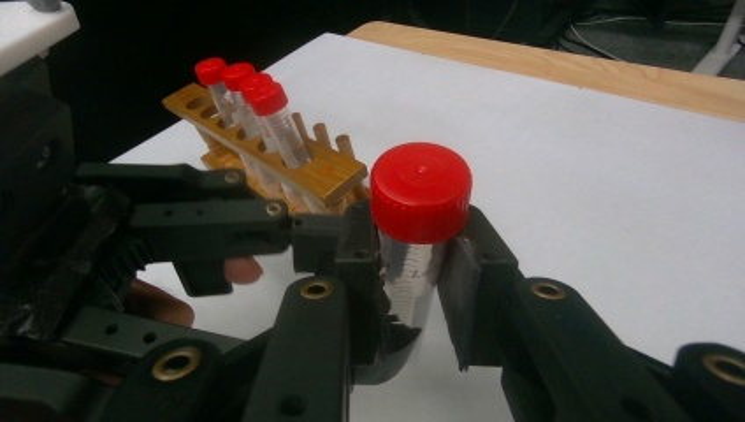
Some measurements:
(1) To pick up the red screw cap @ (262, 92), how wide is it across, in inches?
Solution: 0.7
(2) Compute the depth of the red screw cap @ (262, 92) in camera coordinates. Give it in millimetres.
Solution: 212
